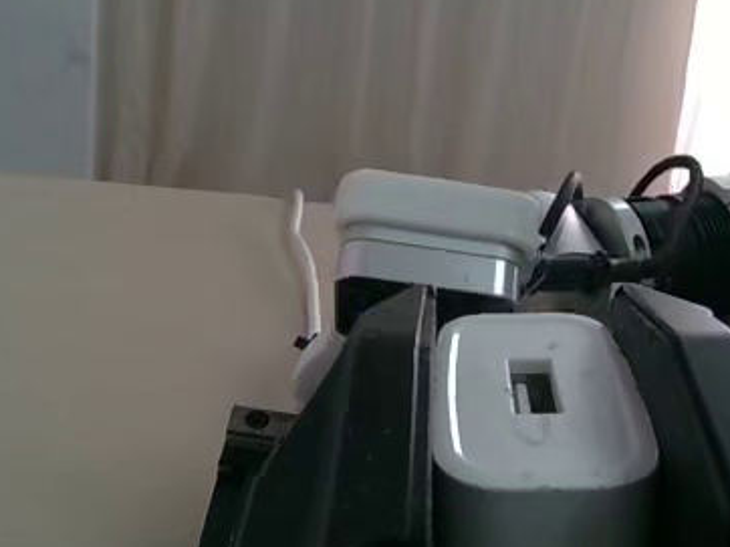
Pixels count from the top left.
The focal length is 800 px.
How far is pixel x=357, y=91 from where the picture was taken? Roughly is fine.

Approx. 51 inches.

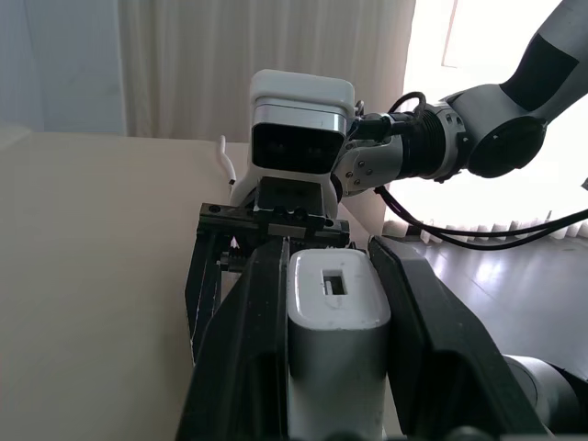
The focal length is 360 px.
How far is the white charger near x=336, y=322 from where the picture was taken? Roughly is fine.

Approx. 3 inches.

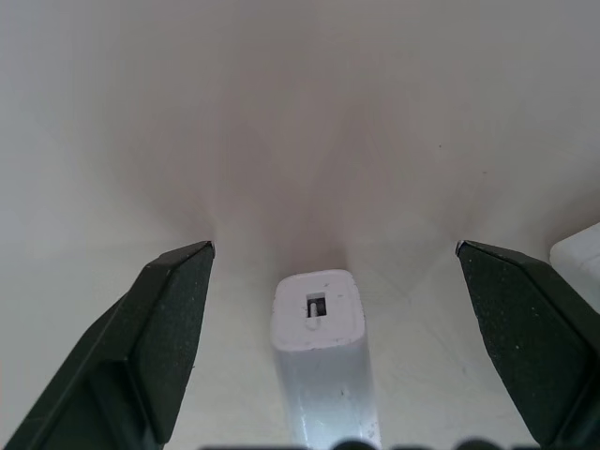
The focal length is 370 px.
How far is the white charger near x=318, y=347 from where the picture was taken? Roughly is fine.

Approx. 3 inches.

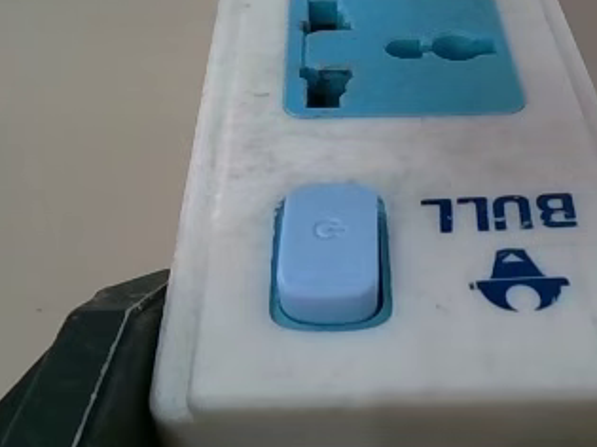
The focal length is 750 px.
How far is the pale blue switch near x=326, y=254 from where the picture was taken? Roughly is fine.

Approx. 3 inches.

